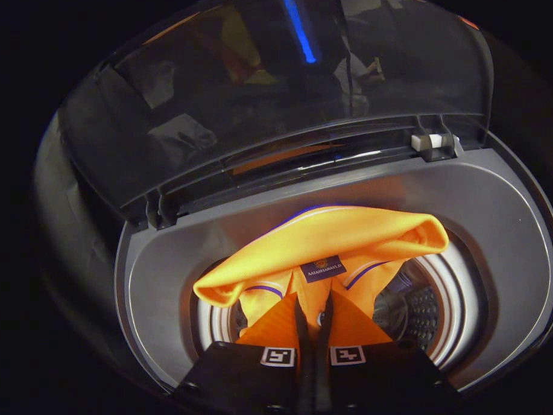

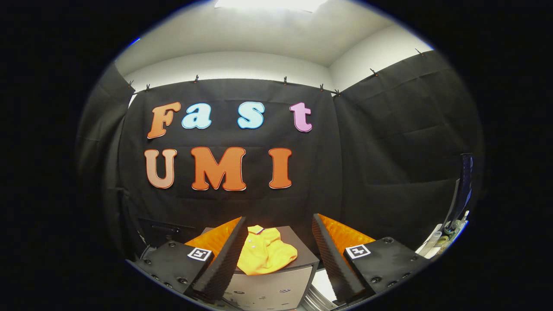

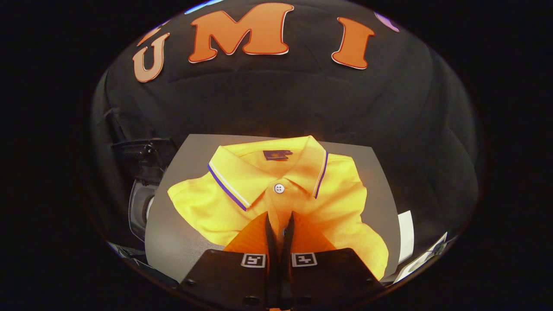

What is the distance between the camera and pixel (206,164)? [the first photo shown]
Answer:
134 mm
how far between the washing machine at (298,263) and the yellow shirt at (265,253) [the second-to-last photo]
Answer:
110 mm
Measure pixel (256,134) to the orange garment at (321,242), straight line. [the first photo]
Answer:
86 mm
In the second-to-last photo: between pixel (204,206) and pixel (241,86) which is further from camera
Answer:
Pixel (241,86)
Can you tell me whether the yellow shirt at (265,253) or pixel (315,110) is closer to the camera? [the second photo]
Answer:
The yellow shirt at (265,253)
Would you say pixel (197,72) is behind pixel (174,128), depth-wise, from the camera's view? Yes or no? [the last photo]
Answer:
No
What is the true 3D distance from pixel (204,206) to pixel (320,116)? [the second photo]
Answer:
1294 mm
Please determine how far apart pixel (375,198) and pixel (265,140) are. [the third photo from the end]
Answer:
82 mm
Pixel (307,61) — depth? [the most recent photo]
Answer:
395 mm
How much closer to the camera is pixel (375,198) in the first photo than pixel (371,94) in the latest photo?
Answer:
365 mm
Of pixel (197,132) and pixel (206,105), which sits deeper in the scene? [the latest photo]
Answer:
Pixel (197,132)
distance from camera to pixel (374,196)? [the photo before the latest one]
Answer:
868 mm
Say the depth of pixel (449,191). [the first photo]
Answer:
99 mm
